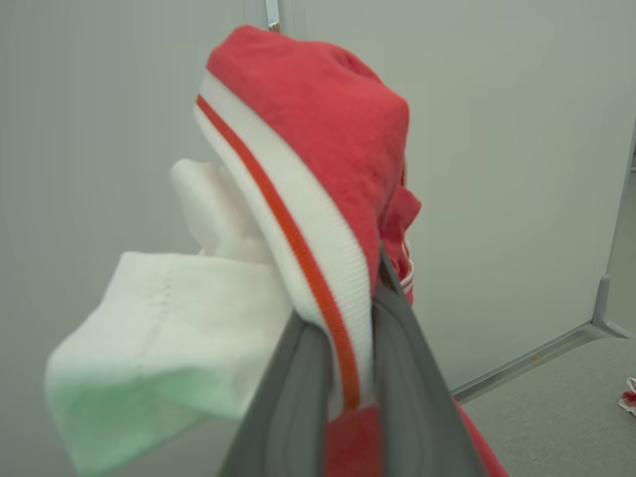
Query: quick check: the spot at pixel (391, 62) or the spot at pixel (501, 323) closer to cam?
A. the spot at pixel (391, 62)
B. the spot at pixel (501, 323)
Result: A
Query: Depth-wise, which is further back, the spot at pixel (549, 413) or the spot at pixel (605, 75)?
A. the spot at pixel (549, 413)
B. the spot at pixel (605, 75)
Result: B
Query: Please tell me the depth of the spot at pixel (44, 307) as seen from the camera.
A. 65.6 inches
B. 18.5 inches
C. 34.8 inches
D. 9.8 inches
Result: B
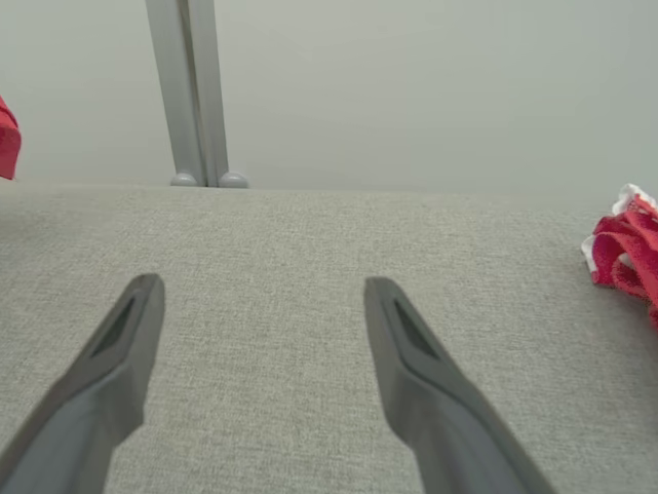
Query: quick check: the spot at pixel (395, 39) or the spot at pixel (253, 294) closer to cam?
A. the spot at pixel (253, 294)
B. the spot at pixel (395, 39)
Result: A
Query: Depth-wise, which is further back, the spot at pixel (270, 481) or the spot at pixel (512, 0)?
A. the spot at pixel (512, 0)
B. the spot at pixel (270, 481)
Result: A
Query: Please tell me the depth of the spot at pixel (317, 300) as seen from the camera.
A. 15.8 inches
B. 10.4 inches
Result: B
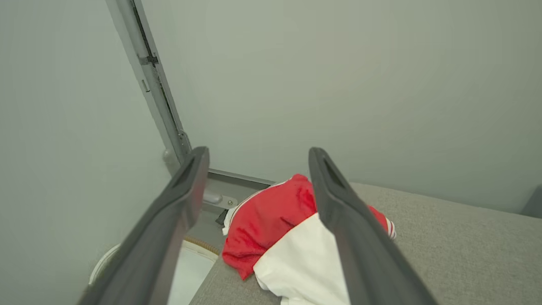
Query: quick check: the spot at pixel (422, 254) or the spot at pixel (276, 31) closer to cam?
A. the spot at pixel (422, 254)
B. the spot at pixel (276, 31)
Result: A
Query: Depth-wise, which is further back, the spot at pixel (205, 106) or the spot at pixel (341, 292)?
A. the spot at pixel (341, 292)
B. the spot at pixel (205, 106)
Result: B
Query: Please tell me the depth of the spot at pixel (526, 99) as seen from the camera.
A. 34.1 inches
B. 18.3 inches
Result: B
